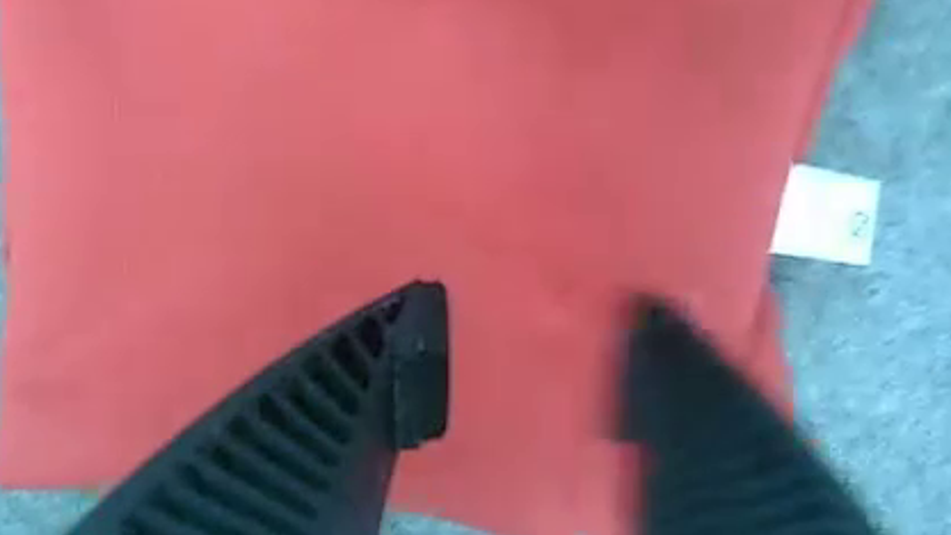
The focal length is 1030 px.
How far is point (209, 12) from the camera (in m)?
0.180
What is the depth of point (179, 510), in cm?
9.0
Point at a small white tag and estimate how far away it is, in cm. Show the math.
Pixel: (828, 209)
Opposite edges: (820, 258), (832, 172)
Span in the image = √((832 - 820)² + (258 - 172)²) = 87 px
Physical span ≈ 1.9 cm
Distance from the camera = focal length × physical span / span in the image = 1030 × 1.9 / 87 = 22.5 cm
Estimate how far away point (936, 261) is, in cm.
21.8
